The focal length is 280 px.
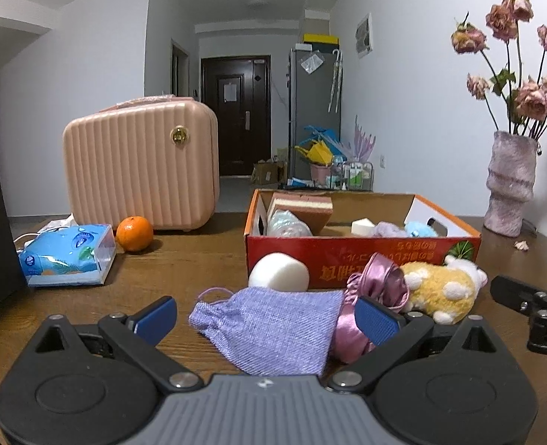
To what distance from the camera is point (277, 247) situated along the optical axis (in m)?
0.315

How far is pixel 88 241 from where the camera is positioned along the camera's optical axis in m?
0.322

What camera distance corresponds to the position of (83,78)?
2136mm

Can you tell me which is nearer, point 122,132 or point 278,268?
point 278,268

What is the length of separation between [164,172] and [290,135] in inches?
108.72

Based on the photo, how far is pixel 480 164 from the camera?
2.748 ft

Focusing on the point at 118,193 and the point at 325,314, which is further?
the point at 118,193

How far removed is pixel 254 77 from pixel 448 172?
13.287 feet

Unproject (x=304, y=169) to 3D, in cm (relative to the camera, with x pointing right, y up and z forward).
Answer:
(34.8, 59.2, 305.2)

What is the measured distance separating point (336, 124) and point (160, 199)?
2804 millimetres

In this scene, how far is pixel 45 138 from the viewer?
2300 millimetres

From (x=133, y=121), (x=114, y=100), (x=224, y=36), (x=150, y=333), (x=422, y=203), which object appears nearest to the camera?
(x=150, y=333)

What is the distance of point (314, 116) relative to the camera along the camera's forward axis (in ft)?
9.418

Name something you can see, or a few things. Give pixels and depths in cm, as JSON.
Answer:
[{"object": "red cardboard box", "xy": [361, 254], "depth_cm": 31.7}, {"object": "white sponge", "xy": [279, 273], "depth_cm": 28.0}, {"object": "blue tissue pack", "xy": [68, 254], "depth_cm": 30.2}, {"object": "pink satin scrunchie", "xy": [376, 283], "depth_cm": 24.3}, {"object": "lilac knitted pouch", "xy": [271, 331], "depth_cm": 20.4}, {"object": "pink ribbed case", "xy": [140, 167], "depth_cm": 44.3}]

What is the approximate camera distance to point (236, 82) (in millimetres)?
4286

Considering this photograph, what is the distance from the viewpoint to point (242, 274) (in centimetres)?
37.2

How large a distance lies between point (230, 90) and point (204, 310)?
4739 mm

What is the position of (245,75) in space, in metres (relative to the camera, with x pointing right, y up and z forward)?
(-0.458, 2.480, 4.248)
